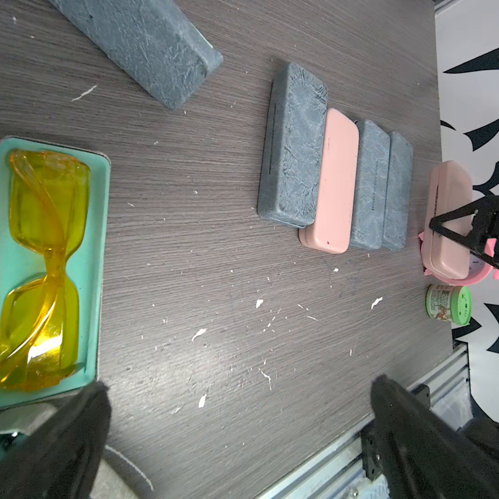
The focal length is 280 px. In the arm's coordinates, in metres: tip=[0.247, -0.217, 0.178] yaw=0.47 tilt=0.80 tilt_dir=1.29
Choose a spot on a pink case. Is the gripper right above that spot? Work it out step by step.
Pink case: at (325, 236)
Going straight down, the gripper lands at: (123, 320)
Error right in the image ~ 0.216 m
Error up in the image ~ 0.073 m
Image right, in the arm's axes = (cos(yaw), sin(yaw)) = (cos(0.47), sin(0.47)) = (0.892, 0.453)
Image up, in the arm's axes = (-sin(yaw), cos(yaw)) = (-0.453, 0.892)
Move = error right * image right + error up * image up = 0.216 * (0.892, 0.453) + 0.073 * (-0.453, 0.892) = (0.160, 0.163) m
Target = tip + move = (0.247, -0.217) + (0.160, 0.163) = (0.407, -0.054) m
Distance to move = sqrt(0.160**2 + 0.163**2) = 0.228 m
Lined up (within 0.02 m)? 0.228 >= 0.02, so no
